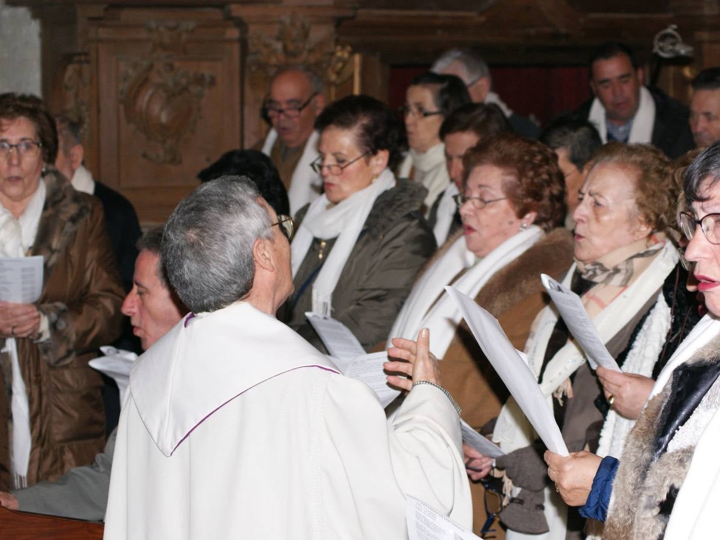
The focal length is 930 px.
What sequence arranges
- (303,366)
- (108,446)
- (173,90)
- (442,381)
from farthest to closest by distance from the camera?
(173,90) > (442,381) > (108,446) > (303,366)

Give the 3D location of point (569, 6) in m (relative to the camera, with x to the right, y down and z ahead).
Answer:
(1.55, -1.95, 6.87)

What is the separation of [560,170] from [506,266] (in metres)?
0.43

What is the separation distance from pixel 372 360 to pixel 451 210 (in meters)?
2.07

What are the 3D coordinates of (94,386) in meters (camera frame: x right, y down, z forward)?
(-1.04, 0.46, 3.67)

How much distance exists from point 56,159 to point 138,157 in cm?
185

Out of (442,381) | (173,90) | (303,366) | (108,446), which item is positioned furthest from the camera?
(173,90)

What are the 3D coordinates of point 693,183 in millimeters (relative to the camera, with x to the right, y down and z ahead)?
(636, -164, 1760)

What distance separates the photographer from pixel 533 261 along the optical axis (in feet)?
10.2

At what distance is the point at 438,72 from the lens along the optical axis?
225 inches

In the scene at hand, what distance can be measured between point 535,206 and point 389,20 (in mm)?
3887

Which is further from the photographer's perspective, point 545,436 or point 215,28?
point 215,28

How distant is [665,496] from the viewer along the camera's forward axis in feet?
5.68

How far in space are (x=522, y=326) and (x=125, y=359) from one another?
131 centimetres

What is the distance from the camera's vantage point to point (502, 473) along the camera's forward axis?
2961mm

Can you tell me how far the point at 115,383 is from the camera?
3.91 m

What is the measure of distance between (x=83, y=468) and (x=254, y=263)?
1.00 metres

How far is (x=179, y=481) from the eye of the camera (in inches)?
74.8

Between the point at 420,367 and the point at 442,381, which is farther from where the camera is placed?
the point at 442,381

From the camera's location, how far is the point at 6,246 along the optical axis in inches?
141

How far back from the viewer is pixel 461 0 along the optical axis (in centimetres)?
680

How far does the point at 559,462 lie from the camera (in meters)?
2.03

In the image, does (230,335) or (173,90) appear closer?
(230,335)
